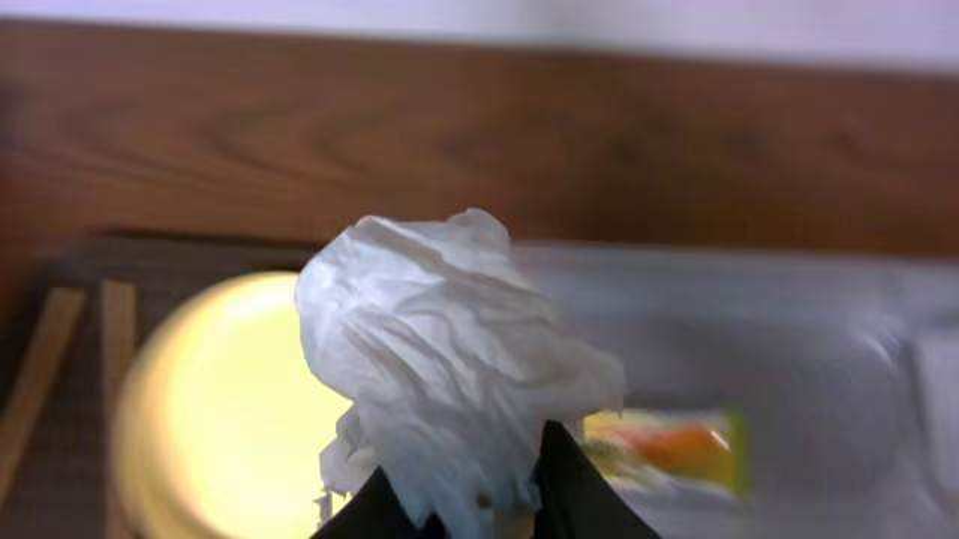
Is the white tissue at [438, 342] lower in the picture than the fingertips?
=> no
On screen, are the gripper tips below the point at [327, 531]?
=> no
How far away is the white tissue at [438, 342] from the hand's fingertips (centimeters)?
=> 2.7
